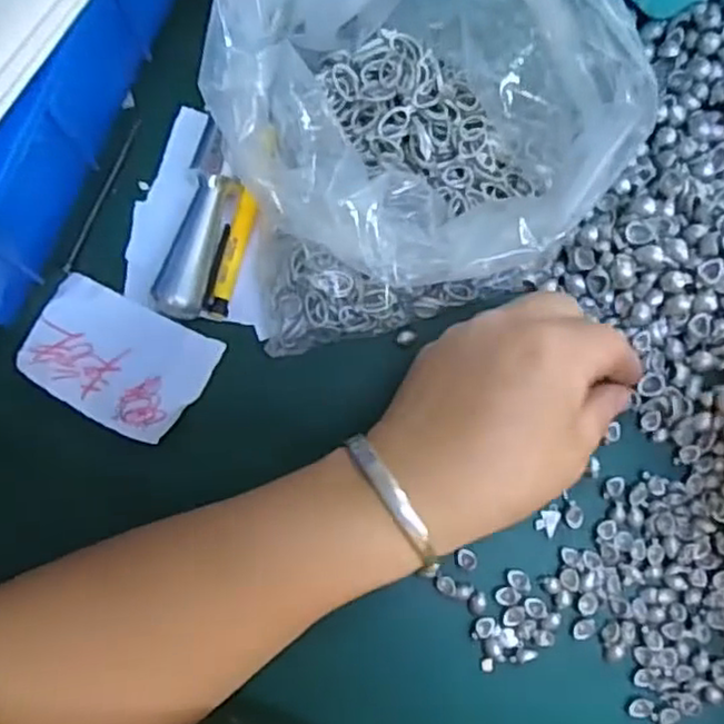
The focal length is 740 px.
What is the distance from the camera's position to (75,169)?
1.075 feet

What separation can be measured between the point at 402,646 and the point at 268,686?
0.059 metres

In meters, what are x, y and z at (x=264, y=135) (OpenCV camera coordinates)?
(-0.036, -0.084, 0.281)

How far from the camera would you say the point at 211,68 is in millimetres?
265

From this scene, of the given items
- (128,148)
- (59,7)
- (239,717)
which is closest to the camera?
(59,7)

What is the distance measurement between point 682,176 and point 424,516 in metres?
0.204

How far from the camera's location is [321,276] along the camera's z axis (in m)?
0.320

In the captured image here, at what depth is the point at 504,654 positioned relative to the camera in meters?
0.315

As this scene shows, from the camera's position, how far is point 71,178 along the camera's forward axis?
1.072 feet

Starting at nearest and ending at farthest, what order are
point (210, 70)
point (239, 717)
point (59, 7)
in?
1. point (59, 7)
2. point (210, 70)
3. point (239, 717)

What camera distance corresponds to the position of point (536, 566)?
12.70 inches

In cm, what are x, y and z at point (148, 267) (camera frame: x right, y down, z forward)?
(-9.5, -4.2, 33.5)

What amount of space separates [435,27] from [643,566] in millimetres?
254

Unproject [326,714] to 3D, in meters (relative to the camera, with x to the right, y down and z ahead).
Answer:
(-0.015, 0.152, 0.313)

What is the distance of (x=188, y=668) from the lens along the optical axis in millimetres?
264

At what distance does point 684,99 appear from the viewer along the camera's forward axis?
1.156ft

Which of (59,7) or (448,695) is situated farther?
(448,695)

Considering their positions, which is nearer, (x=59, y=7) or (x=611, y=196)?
(x=59, y=7)

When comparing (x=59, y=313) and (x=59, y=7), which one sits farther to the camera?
(x=59, y=313)

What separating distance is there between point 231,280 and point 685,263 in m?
0.202

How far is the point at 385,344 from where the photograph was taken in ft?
1.088

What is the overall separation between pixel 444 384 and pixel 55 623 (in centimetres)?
15.9

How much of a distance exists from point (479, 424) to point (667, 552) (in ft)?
0.439
